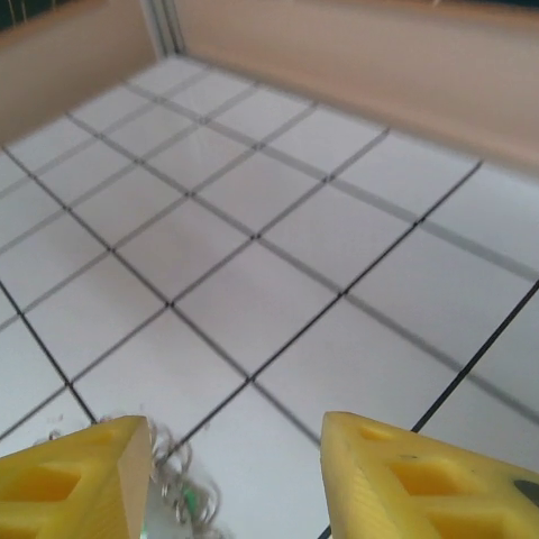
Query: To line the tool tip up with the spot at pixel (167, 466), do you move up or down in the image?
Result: Nudge it down.
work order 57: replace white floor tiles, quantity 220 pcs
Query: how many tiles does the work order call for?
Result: 220 pcs
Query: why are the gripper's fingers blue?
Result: they're not blue, they're yellow
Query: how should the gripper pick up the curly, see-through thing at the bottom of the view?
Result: grip it gently and lift slowly, since its thin loops could snag or tangle.
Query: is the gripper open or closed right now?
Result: it's open
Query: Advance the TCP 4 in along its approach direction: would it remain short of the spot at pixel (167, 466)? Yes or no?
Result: yes
